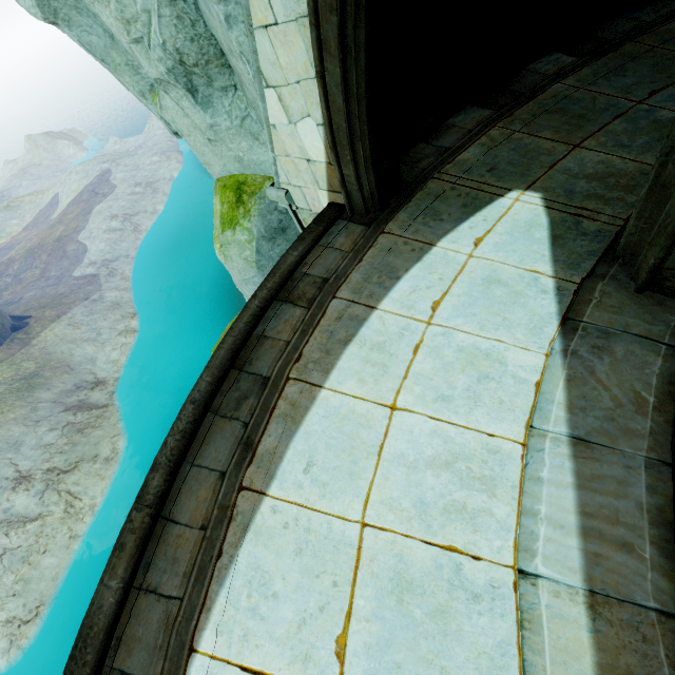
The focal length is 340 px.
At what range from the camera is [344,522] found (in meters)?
2.36

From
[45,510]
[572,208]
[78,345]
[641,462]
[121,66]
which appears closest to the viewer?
[641,462]

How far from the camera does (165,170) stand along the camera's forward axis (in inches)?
1882

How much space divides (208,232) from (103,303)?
529 inches

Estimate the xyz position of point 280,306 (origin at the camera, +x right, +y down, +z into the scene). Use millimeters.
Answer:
(-638, -345, 3746)

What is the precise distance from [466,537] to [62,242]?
5117cm

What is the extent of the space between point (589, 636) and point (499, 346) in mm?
1728

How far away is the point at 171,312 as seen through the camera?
1258 inches

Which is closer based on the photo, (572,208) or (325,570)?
(325,570)

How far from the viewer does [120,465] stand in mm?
23047

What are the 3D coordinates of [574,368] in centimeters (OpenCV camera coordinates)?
(168, 22, 239)

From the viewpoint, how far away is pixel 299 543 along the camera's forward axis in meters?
2.39

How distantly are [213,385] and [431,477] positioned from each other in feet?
7.20

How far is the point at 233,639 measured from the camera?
2209 millimetres

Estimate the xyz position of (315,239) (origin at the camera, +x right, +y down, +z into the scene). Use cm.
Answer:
(-26, -118, 408)

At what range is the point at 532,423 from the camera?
230 cm

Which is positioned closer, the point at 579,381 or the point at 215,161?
the point at 579,381

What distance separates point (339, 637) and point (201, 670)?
0.96 meters

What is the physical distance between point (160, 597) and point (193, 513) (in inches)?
22.5

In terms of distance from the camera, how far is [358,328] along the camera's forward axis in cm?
323

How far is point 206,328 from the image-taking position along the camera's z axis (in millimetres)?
29922

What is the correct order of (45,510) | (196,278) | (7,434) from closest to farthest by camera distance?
1. (45,510)
2. (7,434)
3. (196,278)

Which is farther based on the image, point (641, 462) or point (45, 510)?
point (45, 510)
